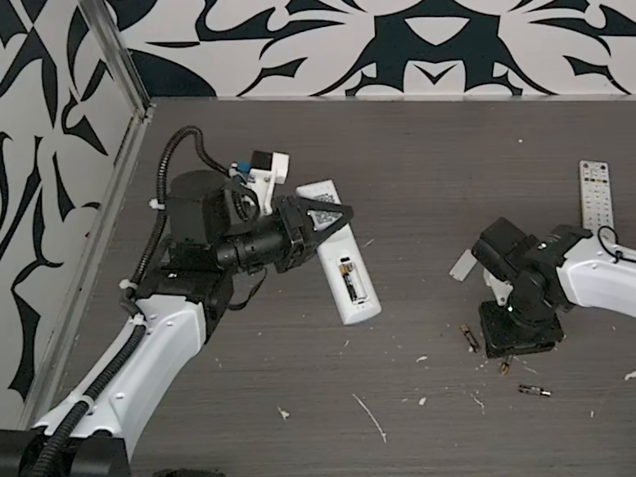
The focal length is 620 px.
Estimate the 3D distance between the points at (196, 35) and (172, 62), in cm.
9.2
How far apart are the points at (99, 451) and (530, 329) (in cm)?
50.3
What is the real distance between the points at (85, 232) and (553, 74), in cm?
91.4
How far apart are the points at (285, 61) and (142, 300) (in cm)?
69.5
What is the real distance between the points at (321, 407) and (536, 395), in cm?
29.9
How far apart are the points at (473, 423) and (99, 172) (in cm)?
70.3
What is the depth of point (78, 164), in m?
1.03
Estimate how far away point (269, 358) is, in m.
0.90
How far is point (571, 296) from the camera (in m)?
0.65
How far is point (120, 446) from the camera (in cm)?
43.2
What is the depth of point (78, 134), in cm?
107.2
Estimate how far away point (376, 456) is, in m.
0.82
